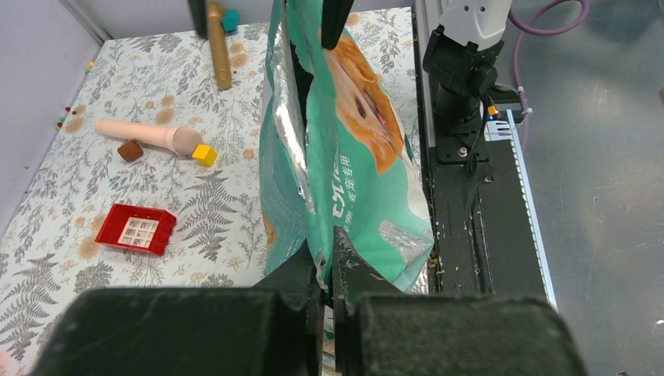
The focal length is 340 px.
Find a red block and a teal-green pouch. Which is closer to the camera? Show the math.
Red block: pixel (137, 227), depth ≈ 53.3 cm
Teal-green pouch: pixel (340, 180), depth ≈ 16.8 cm
Comparison: 16.8 < 53.3
Closer: teal-green pouch
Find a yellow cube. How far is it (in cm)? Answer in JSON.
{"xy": [203, 154], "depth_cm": 55.0}
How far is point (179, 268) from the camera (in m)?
0.492
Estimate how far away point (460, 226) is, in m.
0.451
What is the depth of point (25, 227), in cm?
57.4
